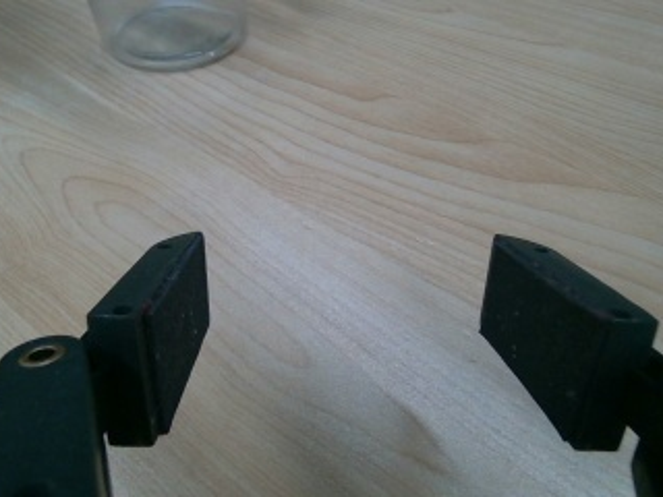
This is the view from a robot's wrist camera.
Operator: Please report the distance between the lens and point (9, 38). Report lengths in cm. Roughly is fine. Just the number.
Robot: 24
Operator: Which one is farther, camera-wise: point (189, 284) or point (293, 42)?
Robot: point (293, 42)
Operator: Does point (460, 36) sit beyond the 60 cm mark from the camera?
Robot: Nope
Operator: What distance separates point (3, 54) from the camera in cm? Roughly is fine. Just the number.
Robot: 23
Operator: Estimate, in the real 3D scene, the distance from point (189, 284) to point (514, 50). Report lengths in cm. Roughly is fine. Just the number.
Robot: 23
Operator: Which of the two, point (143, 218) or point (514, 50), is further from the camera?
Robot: point (514, 50)
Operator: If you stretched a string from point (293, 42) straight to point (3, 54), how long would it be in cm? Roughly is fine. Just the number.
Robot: 15
